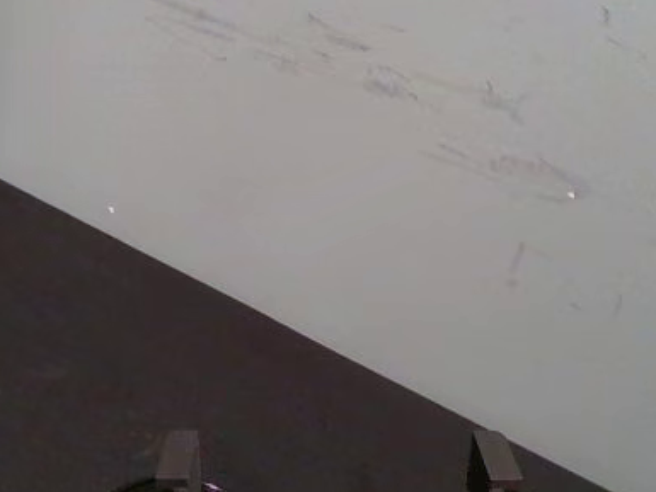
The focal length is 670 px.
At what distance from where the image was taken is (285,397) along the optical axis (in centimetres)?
38.3

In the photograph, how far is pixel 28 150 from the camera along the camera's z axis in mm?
470

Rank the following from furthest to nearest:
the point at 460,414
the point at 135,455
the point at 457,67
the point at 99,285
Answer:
the point at 460,414 > the point at 99,285 > the point at 457,67 > the point at 135,455

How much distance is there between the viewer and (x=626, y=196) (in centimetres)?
37.4

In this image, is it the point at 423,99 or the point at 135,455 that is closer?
the point at 135,455

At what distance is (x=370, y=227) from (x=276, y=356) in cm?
9.9

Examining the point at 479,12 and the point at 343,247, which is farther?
the point at 343,247

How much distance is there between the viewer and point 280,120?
413mm

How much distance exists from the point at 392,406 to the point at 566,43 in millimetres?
231

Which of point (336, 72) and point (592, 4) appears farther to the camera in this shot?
point (336, 72)

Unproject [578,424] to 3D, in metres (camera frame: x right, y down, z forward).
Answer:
(0.158, 0.113, 0.425)

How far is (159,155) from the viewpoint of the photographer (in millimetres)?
443

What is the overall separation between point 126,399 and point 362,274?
6.58 inches

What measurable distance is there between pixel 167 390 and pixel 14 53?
0.262 meters

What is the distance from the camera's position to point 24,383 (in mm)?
319

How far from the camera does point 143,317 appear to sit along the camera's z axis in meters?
0.399

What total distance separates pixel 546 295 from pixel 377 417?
0.409 feet

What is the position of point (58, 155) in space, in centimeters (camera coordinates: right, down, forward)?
(-18.9, -6.3, 46.5)

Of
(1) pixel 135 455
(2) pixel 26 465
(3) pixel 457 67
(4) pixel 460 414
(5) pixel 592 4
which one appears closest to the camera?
(2) pixel 26 465

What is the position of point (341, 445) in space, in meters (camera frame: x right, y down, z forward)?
(0.007, 0.109, 0.366)

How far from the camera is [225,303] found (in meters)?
0.444

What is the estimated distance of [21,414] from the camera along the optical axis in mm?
302

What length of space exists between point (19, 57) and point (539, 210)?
352 millimetres
